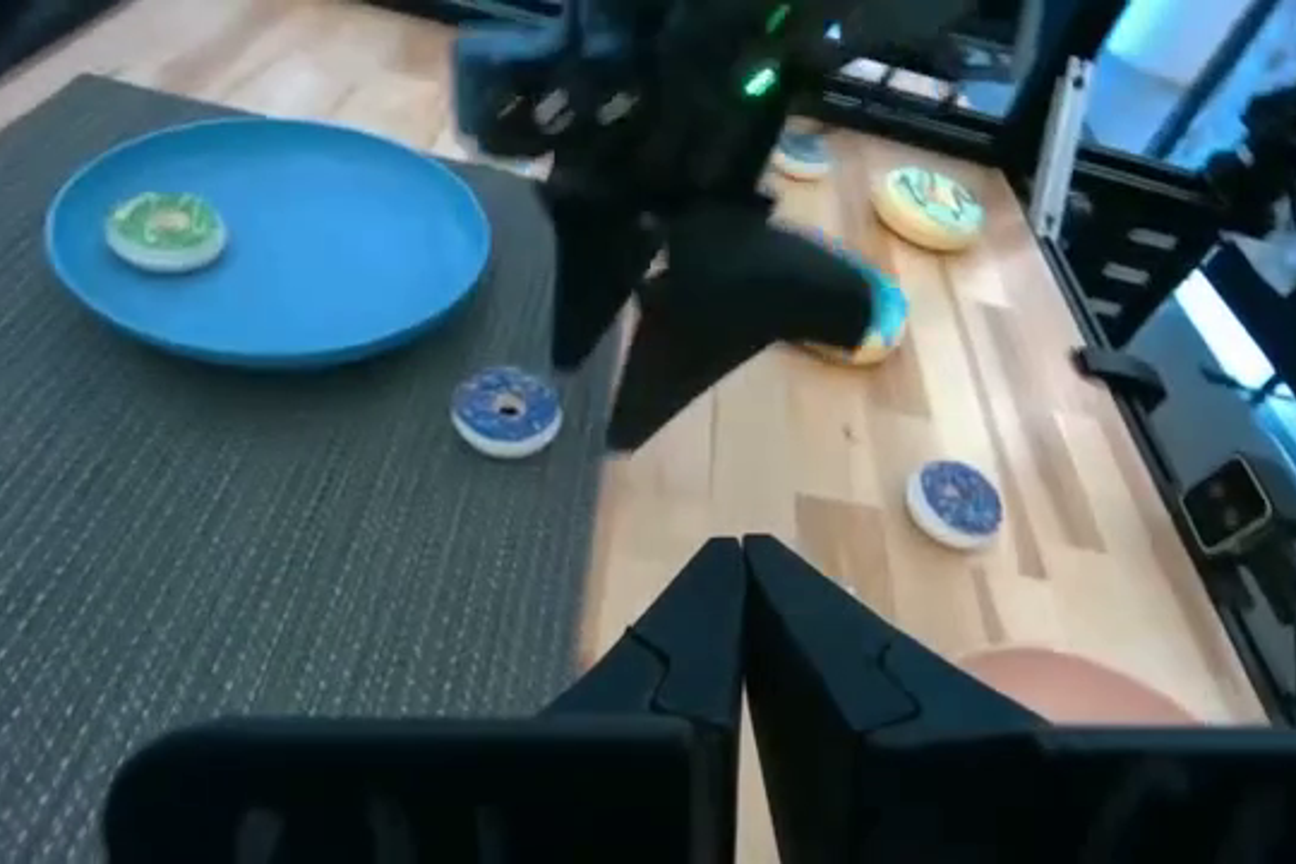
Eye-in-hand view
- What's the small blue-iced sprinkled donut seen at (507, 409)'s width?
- about 2.0 inches
